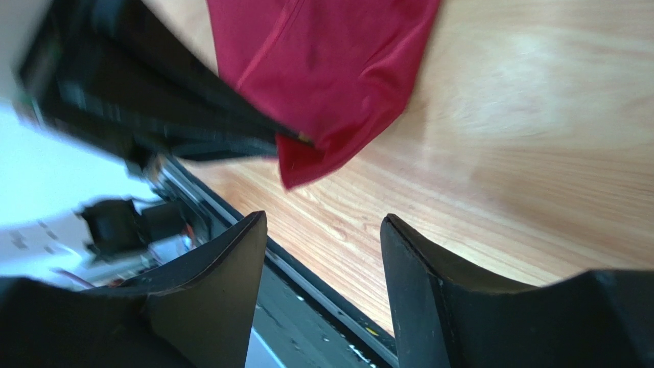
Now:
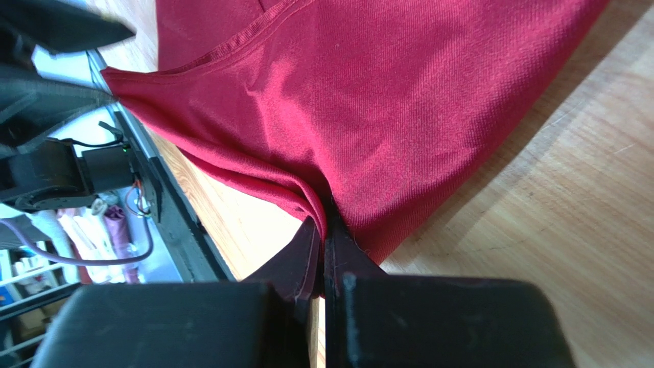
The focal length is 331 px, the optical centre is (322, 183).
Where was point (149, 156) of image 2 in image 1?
[198, 201]
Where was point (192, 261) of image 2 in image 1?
hidden
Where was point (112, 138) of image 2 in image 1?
[160, 198]
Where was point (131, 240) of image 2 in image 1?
hidden
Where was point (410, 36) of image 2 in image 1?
out of view
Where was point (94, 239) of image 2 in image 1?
hidden
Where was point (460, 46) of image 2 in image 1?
out of view
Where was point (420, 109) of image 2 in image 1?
out of view
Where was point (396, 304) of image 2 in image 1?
on the gripper
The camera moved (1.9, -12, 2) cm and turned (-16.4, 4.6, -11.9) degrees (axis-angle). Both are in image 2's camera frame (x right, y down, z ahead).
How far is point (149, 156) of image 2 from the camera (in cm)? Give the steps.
In image 1: (198, 201)
Lens distortion: small
With the camera's turn undone = (198, 201) rotated by (16.4, -4.6, 11.9) degrees = (170, 73)
Shift in y = 73 - 156 = -83 px
Pixels from centre = 73 - 183 = -110 px
Depth = (focal length * move down - pixels from centre * move ahead) / shift = (331 * (-12) - (-110) * 2) / (-83) = (-3972 - (-220)) / (-83) = -3752 / (-83) = 45.2 cm
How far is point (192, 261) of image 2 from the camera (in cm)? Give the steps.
In image 1: hidden, so can't triangulate
Depth: about 39.6 cm
